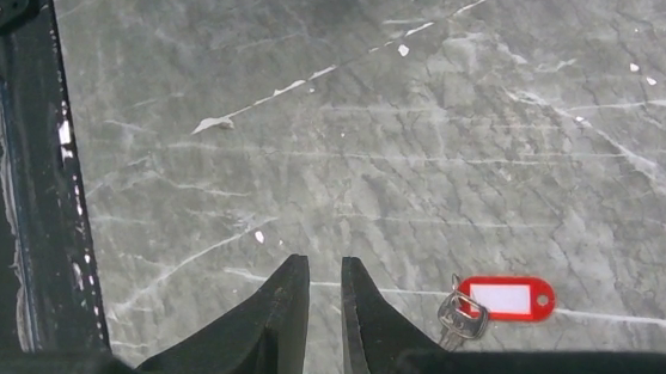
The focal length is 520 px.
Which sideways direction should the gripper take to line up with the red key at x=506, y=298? right
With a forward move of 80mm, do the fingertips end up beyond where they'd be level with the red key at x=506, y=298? yep
